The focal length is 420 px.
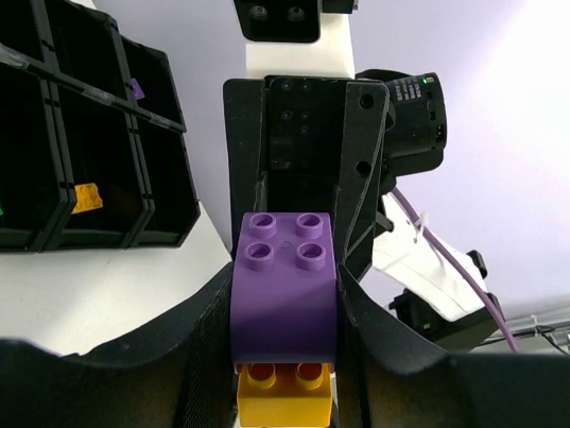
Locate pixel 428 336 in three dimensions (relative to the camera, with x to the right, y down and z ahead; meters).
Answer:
(0.169, 0.144, 0.478)

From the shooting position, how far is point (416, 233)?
0.406 m

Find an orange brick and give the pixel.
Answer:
(283, 395)

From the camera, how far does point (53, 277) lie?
0.470m

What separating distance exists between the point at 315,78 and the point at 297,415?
0.153m

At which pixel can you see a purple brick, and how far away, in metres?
[283,303], 0.119 metres

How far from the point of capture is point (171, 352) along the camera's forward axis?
2.81 inches

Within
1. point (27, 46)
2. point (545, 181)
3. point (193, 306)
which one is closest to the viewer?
point (193, 306)

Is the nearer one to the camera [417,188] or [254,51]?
[254,51]

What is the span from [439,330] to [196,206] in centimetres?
38.7

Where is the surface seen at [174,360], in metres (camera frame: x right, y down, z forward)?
(-0.018, 0.024, 0.069)

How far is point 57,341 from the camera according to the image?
450 millimetres

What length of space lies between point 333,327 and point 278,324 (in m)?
0.016

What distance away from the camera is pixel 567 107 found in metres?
0.669

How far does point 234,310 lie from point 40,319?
41.2cm

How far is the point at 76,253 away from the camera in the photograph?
50.9cm

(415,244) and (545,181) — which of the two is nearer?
(415,244)

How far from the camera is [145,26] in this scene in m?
0.702

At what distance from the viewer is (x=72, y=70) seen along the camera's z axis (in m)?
0.565
